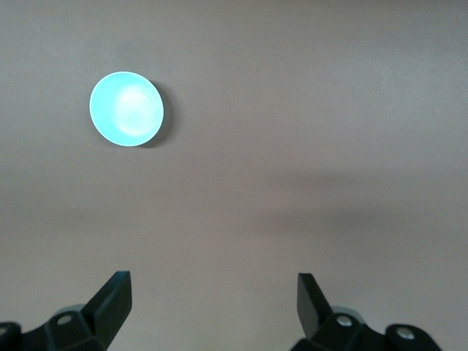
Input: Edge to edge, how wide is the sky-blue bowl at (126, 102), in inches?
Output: Close to 4.6 inches.
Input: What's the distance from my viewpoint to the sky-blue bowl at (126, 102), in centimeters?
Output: Close to 49.5 centimeters.
